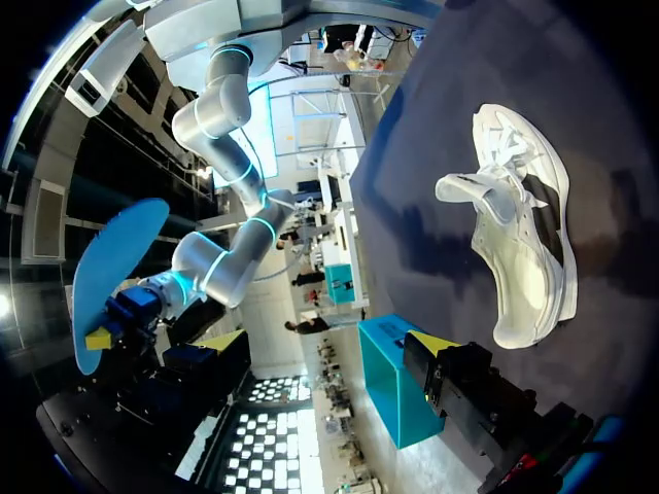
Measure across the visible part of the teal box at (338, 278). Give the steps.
Real span ~ 29.0 cm
Opposite edges: (337, 265), (342, 303)
Span in the image = sqrt((342 - 337)**2 + (303 - 265)**2) = 38 px
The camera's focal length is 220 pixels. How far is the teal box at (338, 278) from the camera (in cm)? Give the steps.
Distance from the camera = focal length * real span / span in the image = 220 * 29.0 / 38 = 167.9 cm
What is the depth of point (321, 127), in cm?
331.5
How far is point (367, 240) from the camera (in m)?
0.956
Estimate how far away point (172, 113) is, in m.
3.687
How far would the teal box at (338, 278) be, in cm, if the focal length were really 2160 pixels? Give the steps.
Distance from the camera = focal length * real span / span in the image = 2160 * 29.0 / 38 = 1648.4 cm
